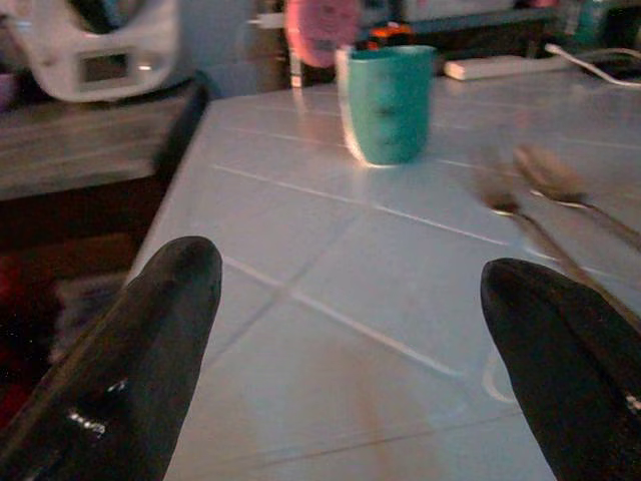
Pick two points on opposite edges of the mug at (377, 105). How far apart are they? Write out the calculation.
True size ≈ 6.9 cm
Edges: (348, 105), (429, 105)
Size in the image = 429 - 348 = 81 px
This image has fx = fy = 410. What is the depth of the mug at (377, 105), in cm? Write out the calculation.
Depth = focal length * true size / size in the image = 410 * 6.9 / 81 = 34.9 cm
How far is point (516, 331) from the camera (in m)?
0.084
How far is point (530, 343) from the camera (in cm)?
7.9
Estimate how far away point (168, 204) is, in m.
0.353
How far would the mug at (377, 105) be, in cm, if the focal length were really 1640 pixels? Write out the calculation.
Depth = focal length * true size / size in the image = 1640 * 6.9 / 81 = 139.7 cm
